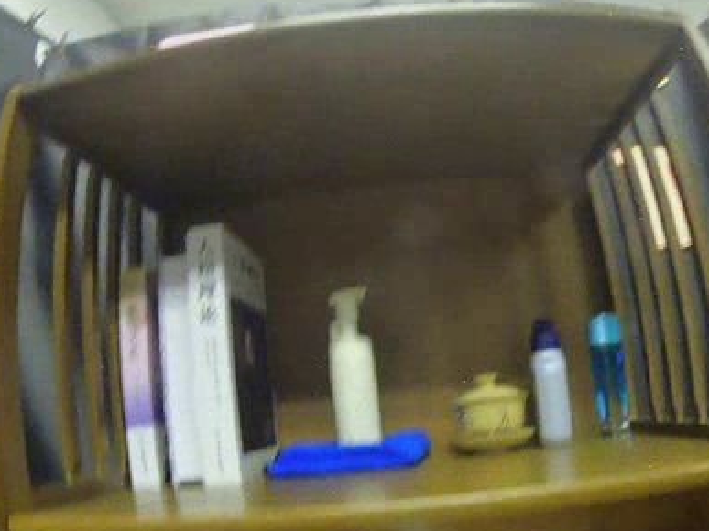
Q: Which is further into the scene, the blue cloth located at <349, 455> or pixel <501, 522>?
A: I'd go with the blue cloth located at <349, 455>.
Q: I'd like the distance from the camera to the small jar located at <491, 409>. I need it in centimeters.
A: I'd estimate 53cm.
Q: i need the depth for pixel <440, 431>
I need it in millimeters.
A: Approximately 641mm.
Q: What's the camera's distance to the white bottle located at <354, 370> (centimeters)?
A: 57cm or so.
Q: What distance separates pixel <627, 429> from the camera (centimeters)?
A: Looks like 54cm.
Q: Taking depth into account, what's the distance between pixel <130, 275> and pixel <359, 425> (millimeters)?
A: approx 282mm
